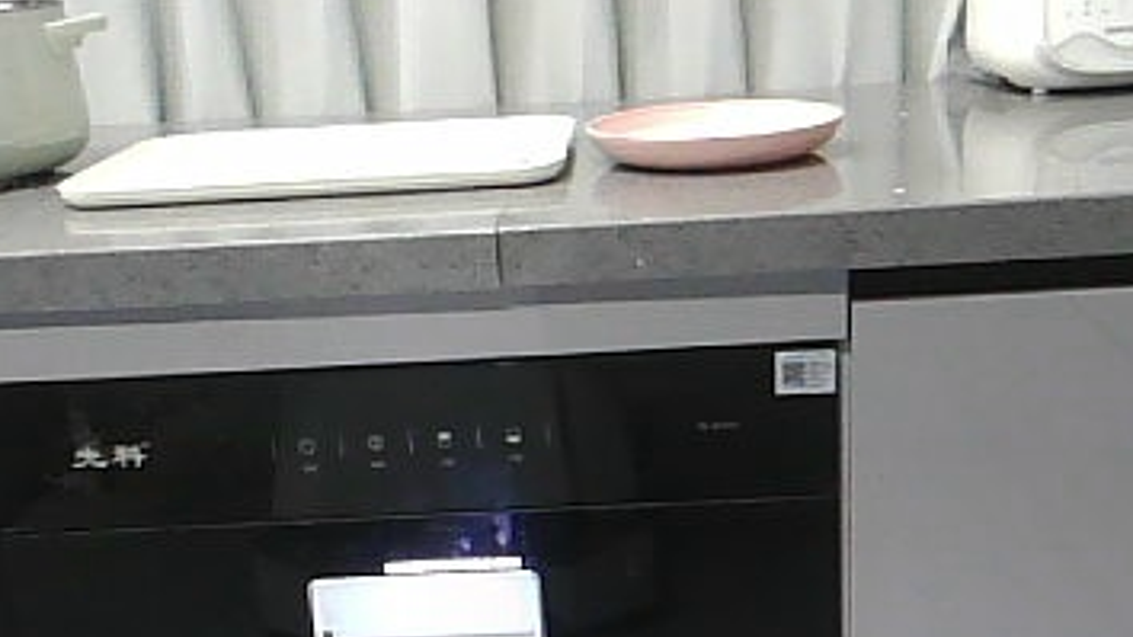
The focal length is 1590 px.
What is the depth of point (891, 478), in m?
1.088
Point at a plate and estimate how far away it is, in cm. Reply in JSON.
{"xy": [753, 142], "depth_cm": 114.0}
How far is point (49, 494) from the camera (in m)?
1.109
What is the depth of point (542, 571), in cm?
112.4
